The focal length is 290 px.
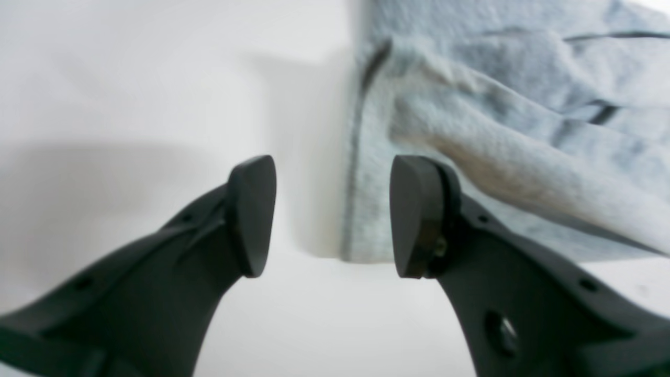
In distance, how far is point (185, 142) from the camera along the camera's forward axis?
19.1cm

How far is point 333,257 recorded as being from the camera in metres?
0.199

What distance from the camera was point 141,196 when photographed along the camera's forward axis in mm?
187

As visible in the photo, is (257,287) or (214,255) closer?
(214,255)

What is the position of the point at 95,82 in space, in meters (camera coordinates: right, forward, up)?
(-0.162, 0.186, 0.072)

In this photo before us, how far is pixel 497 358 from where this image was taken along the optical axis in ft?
0.228

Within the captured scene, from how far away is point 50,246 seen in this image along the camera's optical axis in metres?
0.179

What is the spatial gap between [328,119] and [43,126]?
187mm

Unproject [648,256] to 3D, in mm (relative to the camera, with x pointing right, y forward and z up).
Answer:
(237, 214, -50)

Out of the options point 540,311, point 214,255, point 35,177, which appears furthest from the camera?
point 35,177

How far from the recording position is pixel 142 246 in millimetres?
66

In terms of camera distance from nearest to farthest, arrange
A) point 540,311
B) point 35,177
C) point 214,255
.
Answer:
point 540,311 → point 214,255 → point 35,177

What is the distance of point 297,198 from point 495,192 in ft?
0.455

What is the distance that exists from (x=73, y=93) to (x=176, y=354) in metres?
0.207

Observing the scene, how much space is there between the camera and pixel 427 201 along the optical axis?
0.082m

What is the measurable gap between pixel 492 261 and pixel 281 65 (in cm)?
18.3

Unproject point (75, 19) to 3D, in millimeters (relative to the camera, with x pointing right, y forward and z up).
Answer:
(-177, 186, 115)

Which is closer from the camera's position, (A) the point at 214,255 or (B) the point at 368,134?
(A) the point at 214,255

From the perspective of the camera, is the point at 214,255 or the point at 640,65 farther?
the point at 640,65

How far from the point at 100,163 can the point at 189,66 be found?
8.6cm

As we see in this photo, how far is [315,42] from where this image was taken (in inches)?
7.93

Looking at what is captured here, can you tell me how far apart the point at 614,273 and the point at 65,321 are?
316mm

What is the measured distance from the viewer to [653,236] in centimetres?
19.8
